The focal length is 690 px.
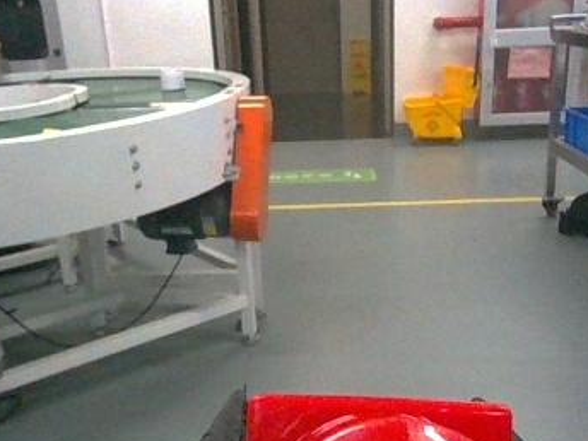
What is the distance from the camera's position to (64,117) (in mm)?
2063

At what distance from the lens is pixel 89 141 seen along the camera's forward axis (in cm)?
162.3

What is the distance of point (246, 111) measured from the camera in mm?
2076

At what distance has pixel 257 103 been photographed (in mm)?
2104

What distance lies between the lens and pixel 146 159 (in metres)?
1.731

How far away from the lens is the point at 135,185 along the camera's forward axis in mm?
1719
